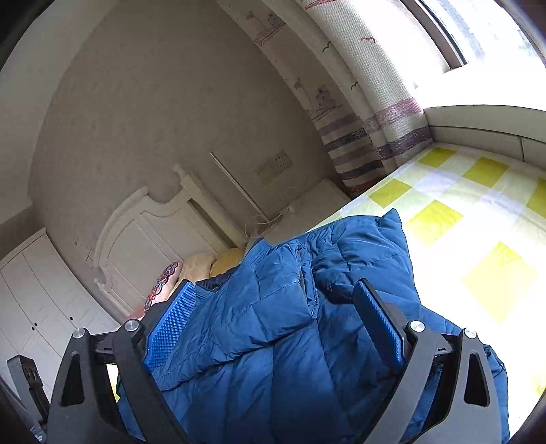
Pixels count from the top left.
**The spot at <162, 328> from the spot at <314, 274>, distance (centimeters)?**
That's roughly 15.7 cm.

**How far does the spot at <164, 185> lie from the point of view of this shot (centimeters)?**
The camera is 107.3 cm from the spot at <164, 185>.

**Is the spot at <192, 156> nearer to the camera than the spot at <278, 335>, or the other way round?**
It looks like the spot at <278, 335> is nearer.

